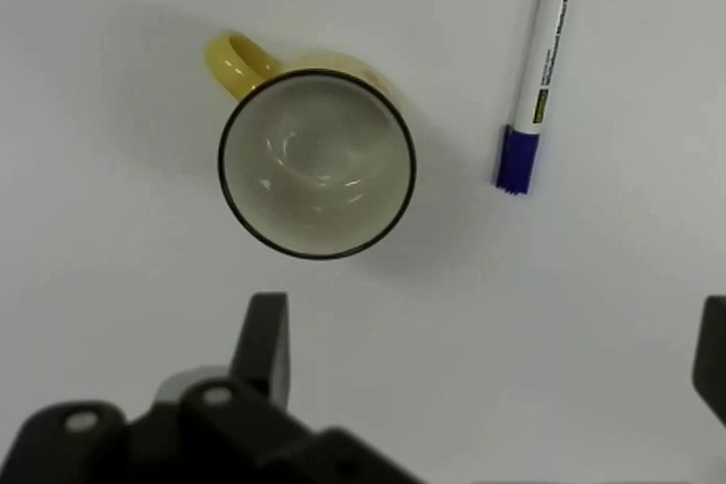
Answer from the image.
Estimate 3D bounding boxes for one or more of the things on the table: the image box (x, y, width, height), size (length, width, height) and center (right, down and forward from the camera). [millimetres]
1. yellow mug: [204, 31, 212, 229], [108, 97, 88], [-22, -57, 405] mm

